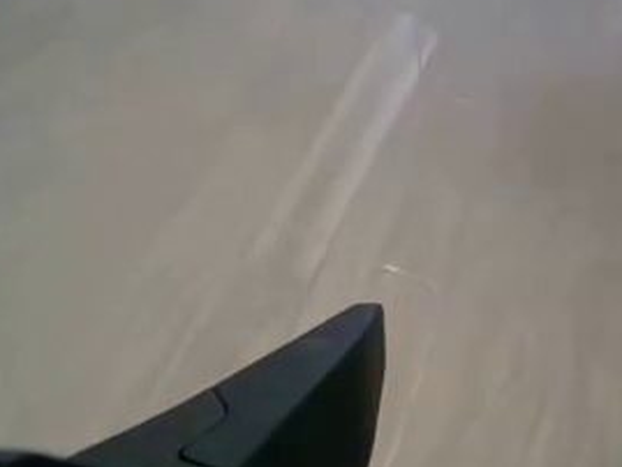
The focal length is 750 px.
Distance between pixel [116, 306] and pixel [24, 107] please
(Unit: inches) ~4.0 inches
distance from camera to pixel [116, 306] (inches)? ~10.1 inches
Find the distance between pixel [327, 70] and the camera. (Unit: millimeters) ~327 millimeters
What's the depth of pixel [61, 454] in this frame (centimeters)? ~22.6 centimeters
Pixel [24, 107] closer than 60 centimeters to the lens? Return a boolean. True
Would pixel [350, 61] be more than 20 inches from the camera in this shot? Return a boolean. False
